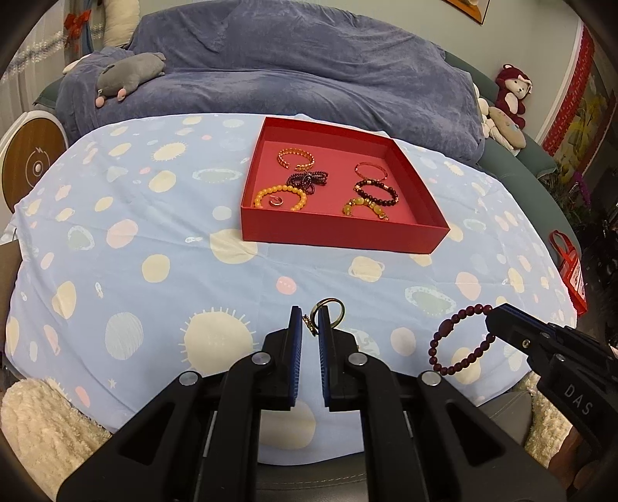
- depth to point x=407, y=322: 0.223 meters
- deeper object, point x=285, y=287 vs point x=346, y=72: Point x=346, y=72
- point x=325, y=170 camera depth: 0.362 meters
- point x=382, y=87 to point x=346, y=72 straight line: 0.216 meters
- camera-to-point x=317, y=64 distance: 0.966 meters
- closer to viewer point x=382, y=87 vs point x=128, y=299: Point x=128, y=299
